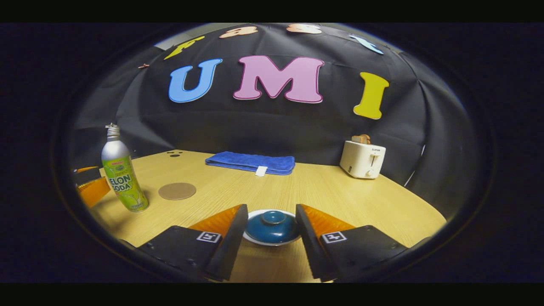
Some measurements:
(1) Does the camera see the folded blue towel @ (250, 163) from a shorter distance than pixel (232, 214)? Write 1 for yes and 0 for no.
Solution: 0
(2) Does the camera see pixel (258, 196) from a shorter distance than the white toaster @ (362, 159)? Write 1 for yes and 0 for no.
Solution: 1
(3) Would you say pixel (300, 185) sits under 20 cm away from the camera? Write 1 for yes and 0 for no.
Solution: 0
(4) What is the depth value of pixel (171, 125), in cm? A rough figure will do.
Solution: 47 cm, roughly.
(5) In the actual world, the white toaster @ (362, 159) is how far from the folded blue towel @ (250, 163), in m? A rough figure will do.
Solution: They're about 0.41 m apart.
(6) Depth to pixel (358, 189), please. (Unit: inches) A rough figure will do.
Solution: Maybe 13 in.
